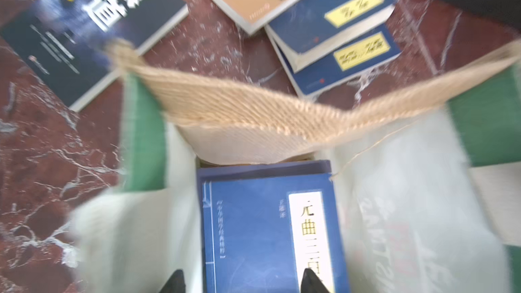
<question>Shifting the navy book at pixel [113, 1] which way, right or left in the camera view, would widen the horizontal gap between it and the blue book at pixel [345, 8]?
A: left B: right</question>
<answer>A</answer>
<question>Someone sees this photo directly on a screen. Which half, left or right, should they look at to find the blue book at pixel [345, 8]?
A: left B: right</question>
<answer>B</answer>
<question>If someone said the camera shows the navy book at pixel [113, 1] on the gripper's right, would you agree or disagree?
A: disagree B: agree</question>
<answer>A</answer>
